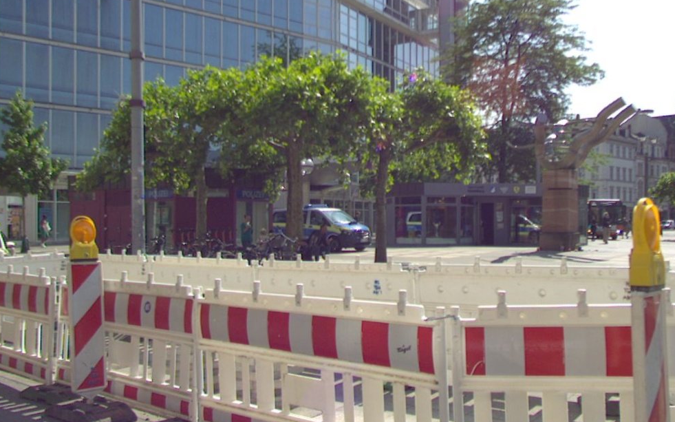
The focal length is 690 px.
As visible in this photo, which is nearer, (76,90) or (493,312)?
(493,312)

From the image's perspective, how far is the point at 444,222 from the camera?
3853cm

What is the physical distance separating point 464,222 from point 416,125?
16064 mm

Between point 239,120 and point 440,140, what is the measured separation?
7508 millimetres

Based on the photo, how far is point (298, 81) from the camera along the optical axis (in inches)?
639

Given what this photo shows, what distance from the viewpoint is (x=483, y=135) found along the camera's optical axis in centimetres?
1981

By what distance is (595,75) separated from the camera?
53.5 meters

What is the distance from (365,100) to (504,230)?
21686 mm

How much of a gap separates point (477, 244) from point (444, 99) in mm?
17258

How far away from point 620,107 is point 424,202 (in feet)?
36.5

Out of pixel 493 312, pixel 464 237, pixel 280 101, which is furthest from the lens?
pixel 464 237

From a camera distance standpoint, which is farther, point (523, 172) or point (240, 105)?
point (523, 172)

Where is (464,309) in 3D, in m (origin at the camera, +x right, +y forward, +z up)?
(1.18, 6.34, -0.89)

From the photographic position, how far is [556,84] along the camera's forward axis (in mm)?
52752

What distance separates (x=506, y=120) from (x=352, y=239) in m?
26.5

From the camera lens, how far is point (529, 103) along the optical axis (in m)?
52.4

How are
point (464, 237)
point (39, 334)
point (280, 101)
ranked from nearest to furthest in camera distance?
point (39, 334)
point (280, 101)
point (464, 237)

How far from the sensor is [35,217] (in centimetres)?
3923

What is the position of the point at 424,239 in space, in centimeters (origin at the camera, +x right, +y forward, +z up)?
(437, 3410, -136)

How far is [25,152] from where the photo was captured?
97.9 ft

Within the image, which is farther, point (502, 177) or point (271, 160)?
point (502, 177)

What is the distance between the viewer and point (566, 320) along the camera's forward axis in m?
5.75

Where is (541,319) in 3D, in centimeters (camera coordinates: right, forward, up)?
(175, 589, -90)
